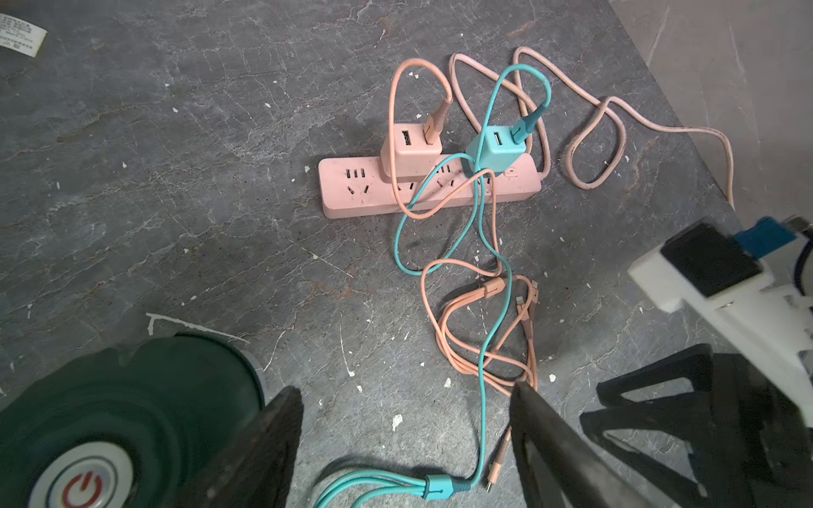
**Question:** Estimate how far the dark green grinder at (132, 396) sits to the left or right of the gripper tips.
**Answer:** Approximately 3.8 in to the left.

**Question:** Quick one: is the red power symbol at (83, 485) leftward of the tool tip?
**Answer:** Yes

